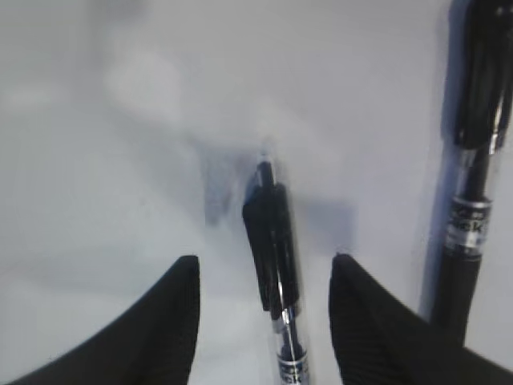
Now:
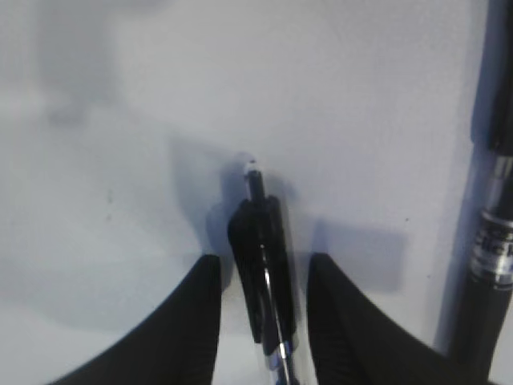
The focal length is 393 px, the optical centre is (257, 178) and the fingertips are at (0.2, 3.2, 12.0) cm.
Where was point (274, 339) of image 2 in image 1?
[279, 306]
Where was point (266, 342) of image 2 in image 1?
[273, 308]
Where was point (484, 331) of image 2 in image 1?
[459, 295]
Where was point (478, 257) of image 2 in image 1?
[450, 234]
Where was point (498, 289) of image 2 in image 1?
[468, 260]
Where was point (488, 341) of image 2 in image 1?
[463, 303]
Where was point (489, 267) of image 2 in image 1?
[459, 241]
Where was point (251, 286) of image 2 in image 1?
[260, 261]
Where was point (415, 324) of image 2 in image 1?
[402, 290]
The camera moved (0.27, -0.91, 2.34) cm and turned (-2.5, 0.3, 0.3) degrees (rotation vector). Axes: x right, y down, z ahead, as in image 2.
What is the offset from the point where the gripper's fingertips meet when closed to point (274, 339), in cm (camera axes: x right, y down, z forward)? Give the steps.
Same point in image 1: (279, 306)
Lens distortion: small
Without the rotation = (279, 306) rotated by (2.5, -0.3, -0.3) degrees = (277, 287)
Disparity in y = 287 - 339 = -52 px
Pixels from centre = 287 - 178 = 109 px
Depth = (focal length * move down - pixels from centre * move ahead) / disparity = (393 * (-0.91) - 109 * 2.34) / (-52) = (-357.63 - 255.06) / (-52) = -612.69 / (-52) = 11.8 cm
Right of the camera = (x - centre x) * depth / focal length = (274 - 257) * 11.8 / 393 = 0.5 cm
Down from the camera = (y - centre y) * depth / focal length = (339 - 178) * 11.8 / 393 = 4.8 cm
Offset = (right, down, depth) - fingertips = (0.5, 4.8, 11.8) - (0.2, 3.2, 12.0) = (0.3, 1.6, -0.2) cm
Between the fingers? maybe
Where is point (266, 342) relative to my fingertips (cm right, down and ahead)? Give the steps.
Same point in image 1: (273, 308)
Lens distortion: small
Without the rotation = (273, 308) rotated by (2.5, -0.3, -0.3) degrees = (271, 289)
Disparity in y = 289 - 342 = -53 px
Pixels from centre = 289 - 178 = 111 px
Depth = (focal length * move down - pixels from centre * move ahead) / disparity = (393 * (-0.91) - 111 * 2.34) / (-53) = (-357.63 - 259.74) / (-53) = -617.37 / (-53) = 11.6 cm
Right of the camera = (x - centre x) * depth / focal length = (266 - 257) * 11.6 / 393 = 0.3 cm
Down from the camera = (y - centre y) * depth / focal length = (342 - 178) * 11.6 / 393 = 4.8 cm
Offset = (right, down, depth) - fingertips = (0.3, 4.8, 11.6) - (0.2, 3.2, 12.0) = (0.1, 1.6, -0.4) cm
Between the fingers? maybe
